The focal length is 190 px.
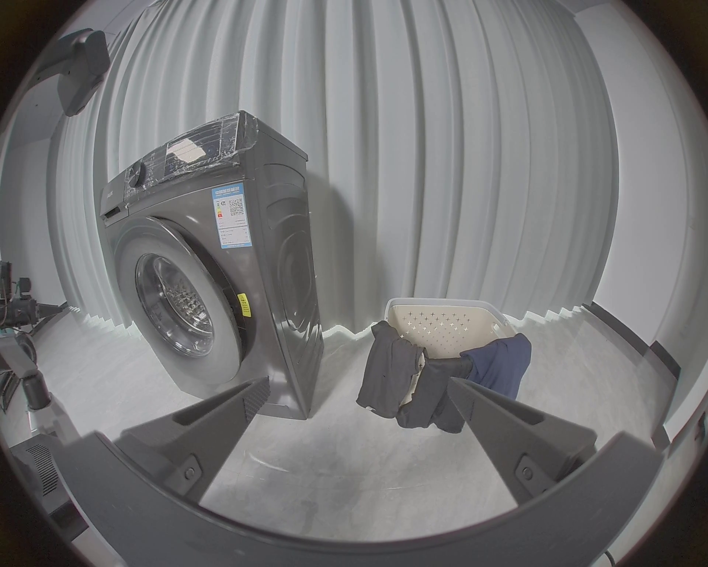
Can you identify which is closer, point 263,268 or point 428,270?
point 263,268

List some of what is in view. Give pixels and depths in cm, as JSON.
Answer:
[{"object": "navy garment", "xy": [500, 363], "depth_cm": 36.4}, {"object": "cream laundry basket", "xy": [449, 320], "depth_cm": 64.3}, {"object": "grey front-loading washing machine", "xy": [214, 258], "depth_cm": 32.3}]

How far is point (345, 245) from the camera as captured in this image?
2.805ft

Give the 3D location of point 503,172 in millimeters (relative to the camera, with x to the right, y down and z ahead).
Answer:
(733, -542, 708)

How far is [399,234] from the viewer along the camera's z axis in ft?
2.725

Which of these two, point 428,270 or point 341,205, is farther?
point 428,270

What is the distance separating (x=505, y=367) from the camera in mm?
357

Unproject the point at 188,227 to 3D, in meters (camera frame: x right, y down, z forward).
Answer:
(-0.326, -0.109, 0.298)

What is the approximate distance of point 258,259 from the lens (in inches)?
12.84

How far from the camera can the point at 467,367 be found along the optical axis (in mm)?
398

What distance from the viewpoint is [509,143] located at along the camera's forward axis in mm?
631

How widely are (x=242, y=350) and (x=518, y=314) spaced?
1448 mm

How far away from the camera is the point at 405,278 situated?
0.889 meters

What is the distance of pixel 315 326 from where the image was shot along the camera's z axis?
0.735 m

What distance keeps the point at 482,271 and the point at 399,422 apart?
0.815 meters

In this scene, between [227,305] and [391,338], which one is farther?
[391,338]

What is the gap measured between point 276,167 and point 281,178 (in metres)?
0.038

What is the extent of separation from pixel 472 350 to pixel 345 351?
0.605 m
